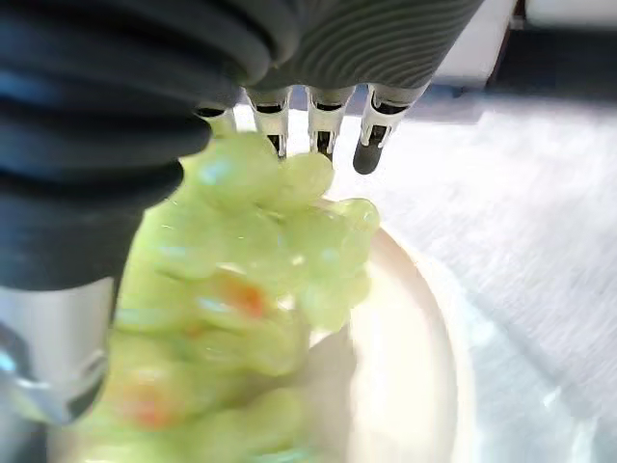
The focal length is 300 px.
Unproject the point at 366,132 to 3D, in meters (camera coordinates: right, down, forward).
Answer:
(0.040, -0.065, 0.172)

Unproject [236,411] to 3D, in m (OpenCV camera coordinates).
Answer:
(-0.022, 0.059, 0.109)

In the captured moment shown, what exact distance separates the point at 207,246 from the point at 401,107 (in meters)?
0.11

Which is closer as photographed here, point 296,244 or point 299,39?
point 299,39

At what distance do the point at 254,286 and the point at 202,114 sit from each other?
6.3 cm

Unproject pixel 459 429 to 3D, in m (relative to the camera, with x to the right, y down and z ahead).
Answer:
(0.067, 0.076, 0.127)

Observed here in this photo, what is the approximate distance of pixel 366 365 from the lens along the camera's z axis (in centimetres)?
14.6

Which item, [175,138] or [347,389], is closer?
[175,138]

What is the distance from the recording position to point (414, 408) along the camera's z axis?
13.1 cm

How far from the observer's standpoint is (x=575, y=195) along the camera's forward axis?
0.67 m

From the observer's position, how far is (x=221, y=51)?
0.05 m

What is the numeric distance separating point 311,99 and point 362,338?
0.12 meters

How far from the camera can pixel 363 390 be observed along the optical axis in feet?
0.46

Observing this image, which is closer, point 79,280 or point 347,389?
point 79,280

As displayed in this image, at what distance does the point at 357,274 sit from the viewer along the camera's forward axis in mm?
128

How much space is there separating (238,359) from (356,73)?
109 millimetres

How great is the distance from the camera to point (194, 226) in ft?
0.35

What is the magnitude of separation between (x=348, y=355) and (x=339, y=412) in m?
0.03

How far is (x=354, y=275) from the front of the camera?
0.13 meters

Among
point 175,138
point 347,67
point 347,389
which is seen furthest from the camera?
point 347,389

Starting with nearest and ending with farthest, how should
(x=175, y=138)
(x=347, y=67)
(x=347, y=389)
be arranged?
(x=175, y=138), (x=347, y=67), (x=347, y=389)

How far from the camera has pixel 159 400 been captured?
3.90 inches

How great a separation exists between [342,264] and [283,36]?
0.256 feet
